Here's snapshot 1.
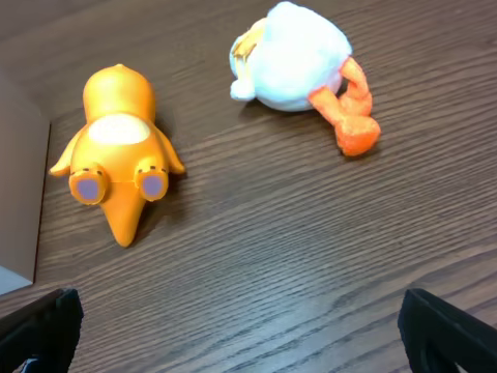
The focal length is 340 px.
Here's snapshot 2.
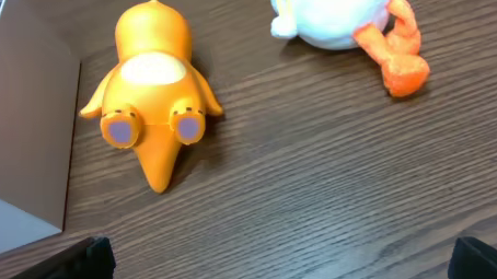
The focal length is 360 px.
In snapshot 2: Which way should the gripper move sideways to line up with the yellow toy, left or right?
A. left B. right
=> A. left
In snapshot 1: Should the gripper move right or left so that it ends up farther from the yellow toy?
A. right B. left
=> A. right
